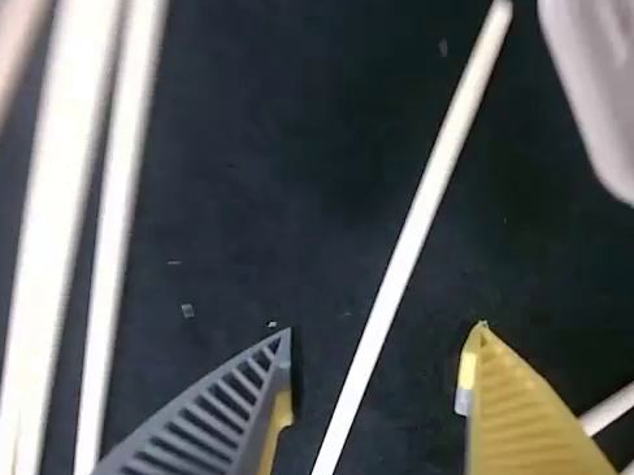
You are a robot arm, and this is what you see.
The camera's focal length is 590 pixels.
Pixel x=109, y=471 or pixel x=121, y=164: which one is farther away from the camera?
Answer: pixel x=121, y=164
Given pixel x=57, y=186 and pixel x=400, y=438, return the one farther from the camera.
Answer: pixel x=400, y=438
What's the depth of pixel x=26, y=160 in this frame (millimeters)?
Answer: 152
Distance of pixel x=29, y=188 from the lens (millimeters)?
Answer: 154
